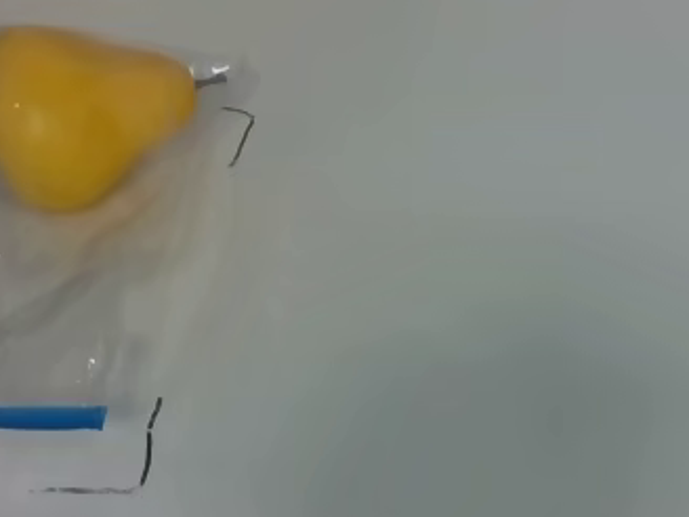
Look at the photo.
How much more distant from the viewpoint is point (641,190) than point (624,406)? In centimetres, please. 8.1 centimeters
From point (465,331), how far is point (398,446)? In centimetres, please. 6.2 centimeters
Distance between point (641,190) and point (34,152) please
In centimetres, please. 25.4 centimeters
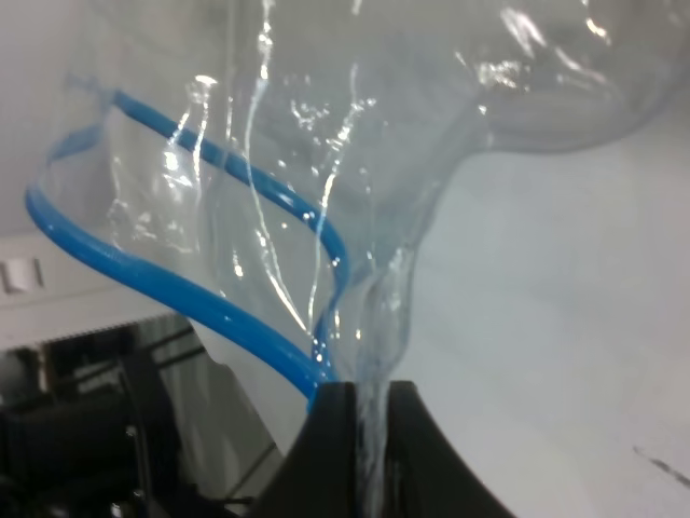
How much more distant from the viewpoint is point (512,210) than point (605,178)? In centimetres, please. 2.8 centimeters
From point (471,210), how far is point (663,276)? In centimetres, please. 6.2 centimeters
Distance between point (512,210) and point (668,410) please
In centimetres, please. 6.2 centimeters
